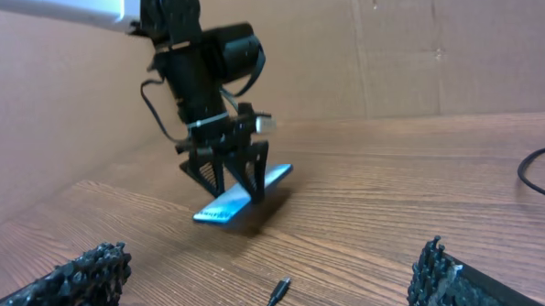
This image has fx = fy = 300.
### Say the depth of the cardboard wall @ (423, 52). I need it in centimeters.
roughly 54.0 cm

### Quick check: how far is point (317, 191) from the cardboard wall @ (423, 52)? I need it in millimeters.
roughly 330 mm

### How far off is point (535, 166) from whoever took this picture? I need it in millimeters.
roughly 370 mm

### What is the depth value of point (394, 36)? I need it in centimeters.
roughly 55.7 cm

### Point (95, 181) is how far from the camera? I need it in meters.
roughly 0.833 m

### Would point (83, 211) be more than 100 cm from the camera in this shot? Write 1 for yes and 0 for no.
0

